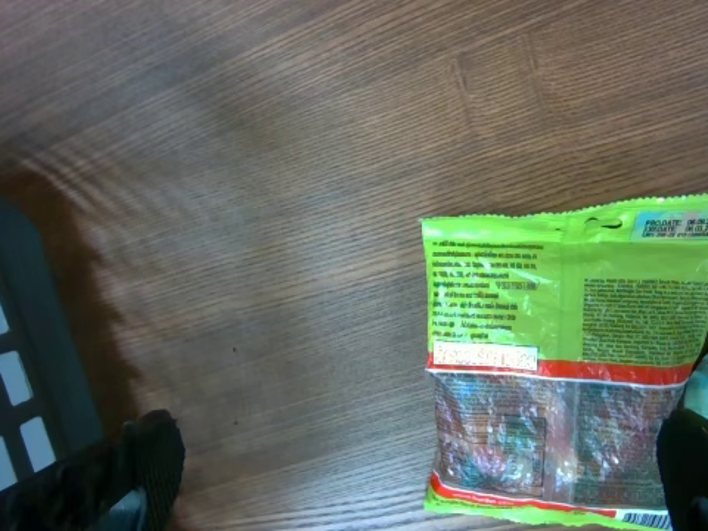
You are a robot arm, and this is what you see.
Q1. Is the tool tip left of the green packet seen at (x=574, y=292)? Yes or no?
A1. yes

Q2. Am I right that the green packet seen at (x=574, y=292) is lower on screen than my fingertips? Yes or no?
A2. no

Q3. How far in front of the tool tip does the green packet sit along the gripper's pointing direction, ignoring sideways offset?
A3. 120 millimeters

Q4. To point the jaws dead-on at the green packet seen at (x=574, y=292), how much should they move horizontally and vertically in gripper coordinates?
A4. right: 69 millimeters, down: 34 millimeters

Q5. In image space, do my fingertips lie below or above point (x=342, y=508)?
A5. above

